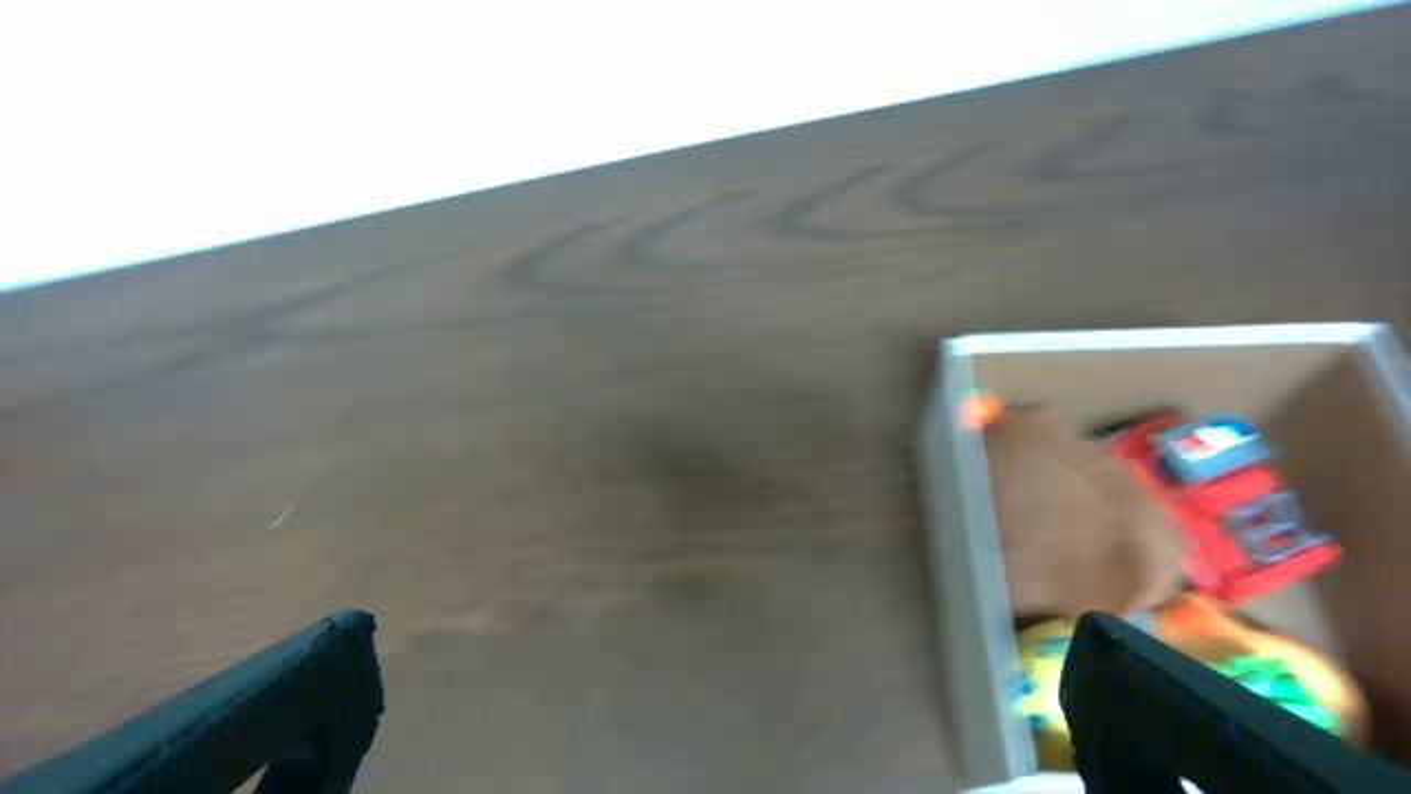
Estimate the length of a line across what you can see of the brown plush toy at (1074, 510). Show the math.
Actual size ≈ 6.3 cm
Endpoints: (1000, 523), (1152, 497)
Size in the image = √((1152 − 1000)² + (523 − 497)²) = 154 px
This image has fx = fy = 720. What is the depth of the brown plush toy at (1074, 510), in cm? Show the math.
Distance = focal length × actual size ÷ size in the image = 720 × 6.3 ÷ 154 = 29.5 cm
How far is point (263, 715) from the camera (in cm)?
7.2
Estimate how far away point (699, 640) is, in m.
0.373
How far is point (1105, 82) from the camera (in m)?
0.563
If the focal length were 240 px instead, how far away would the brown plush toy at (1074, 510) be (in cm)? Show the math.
Distance = focal length × actual size ÷ size in the image = 240 × 6.3 ÷ 154 = 9.8 cm
